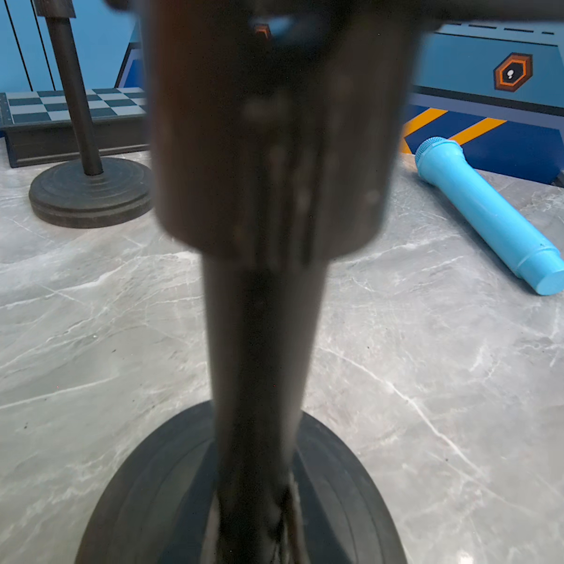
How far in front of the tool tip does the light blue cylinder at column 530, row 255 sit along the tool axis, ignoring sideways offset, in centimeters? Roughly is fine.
16
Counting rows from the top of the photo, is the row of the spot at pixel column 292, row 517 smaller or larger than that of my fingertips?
larger
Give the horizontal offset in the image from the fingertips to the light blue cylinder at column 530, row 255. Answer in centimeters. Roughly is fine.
right: 22
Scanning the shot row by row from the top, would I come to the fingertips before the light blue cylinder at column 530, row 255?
no
